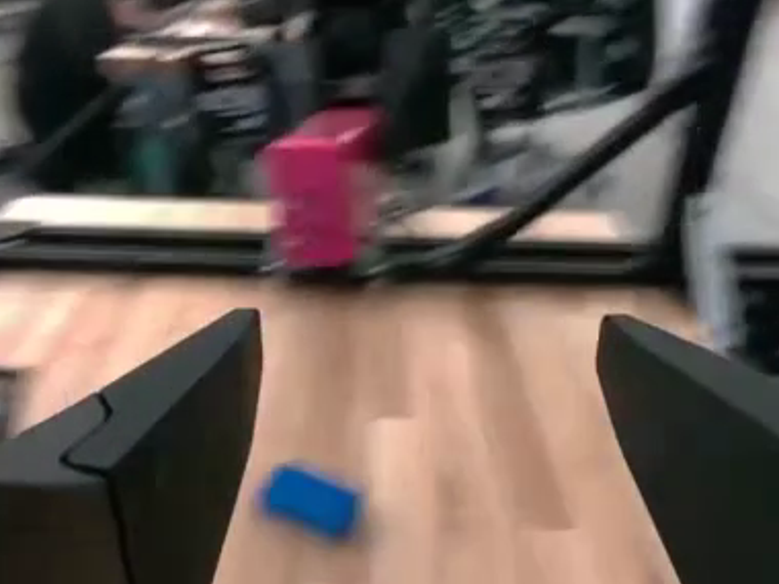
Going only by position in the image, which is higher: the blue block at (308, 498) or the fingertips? the fingertips
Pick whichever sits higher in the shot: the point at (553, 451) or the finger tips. the finger tips
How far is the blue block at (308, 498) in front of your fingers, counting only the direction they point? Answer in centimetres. 24.5 cm
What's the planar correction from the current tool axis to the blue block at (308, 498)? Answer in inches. 2.1 in left; 9.7 in down
